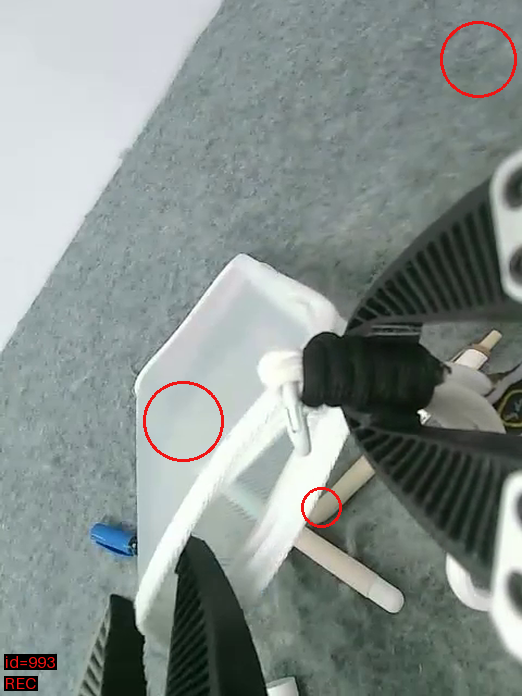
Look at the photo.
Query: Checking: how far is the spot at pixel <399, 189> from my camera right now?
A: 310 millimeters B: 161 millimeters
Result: A
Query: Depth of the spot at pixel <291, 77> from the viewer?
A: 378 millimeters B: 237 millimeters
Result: A
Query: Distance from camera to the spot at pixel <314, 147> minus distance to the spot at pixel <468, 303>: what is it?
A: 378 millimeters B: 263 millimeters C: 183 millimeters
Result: B
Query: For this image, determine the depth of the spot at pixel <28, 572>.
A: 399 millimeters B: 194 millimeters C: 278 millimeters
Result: A
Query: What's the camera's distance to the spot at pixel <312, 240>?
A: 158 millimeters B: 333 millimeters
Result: B
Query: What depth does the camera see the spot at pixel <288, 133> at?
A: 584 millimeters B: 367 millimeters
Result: B
